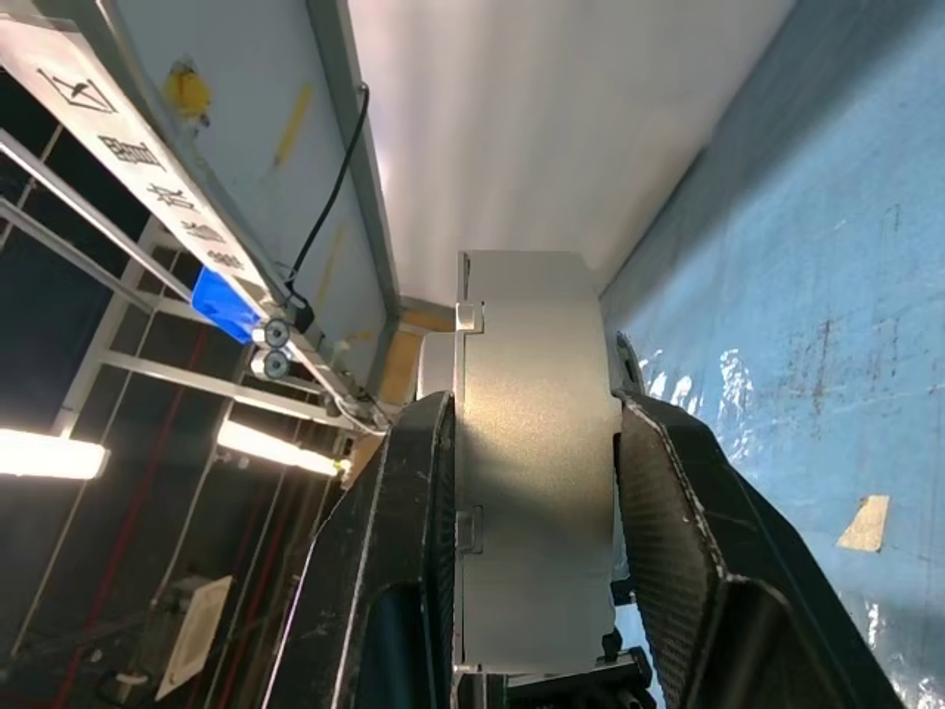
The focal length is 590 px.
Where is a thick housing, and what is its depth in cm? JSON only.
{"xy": [533, 429], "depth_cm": 9.1}
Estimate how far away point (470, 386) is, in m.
0.093
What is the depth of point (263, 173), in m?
0.523
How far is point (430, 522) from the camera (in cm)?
6.6
